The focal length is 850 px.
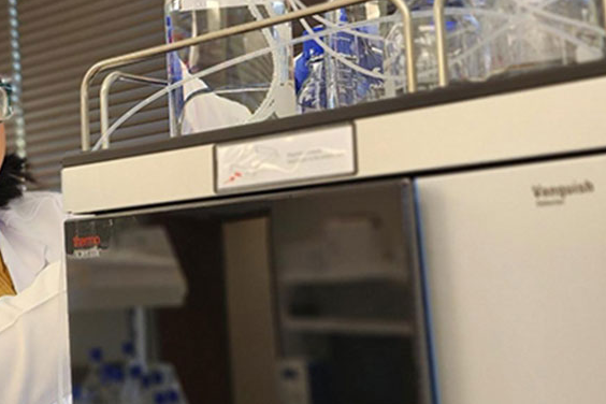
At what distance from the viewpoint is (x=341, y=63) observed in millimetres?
772

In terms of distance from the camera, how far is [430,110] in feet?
1.70

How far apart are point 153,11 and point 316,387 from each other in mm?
1430

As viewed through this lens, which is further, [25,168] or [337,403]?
[25,168]

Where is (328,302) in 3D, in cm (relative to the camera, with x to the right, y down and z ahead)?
(2, 6, 53)

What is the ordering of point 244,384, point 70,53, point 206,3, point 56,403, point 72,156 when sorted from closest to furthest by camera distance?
1. point 244,384
2. point 72,156
3. point 206,3
4. point 56,403
5. point 70,53

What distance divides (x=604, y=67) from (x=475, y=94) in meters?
0.07

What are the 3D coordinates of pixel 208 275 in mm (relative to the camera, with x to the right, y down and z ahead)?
(-65, 50, 584)

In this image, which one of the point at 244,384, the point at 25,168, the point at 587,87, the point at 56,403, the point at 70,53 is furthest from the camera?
the point at 70,53

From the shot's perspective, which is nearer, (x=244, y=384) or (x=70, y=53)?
(x=244, y=384)

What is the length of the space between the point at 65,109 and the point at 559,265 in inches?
68.0

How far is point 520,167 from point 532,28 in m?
0.11

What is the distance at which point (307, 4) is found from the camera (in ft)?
5.07

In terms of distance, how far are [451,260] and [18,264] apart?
95 centimetres

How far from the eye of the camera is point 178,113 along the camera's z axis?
0.77m

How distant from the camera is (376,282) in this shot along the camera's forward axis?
516 mm

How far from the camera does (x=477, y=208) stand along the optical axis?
503 millimetres

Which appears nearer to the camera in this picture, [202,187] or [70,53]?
[202,187]

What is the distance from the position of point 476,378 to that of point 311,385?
100mm

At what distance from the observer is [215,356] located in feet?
1.90

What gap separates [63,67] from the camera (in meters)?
2.02

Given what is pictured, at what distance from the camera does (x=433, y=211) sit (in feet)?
1.70

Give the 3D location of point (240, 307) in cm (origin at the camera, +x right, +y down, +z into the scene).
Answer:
(-4, 7, 57)
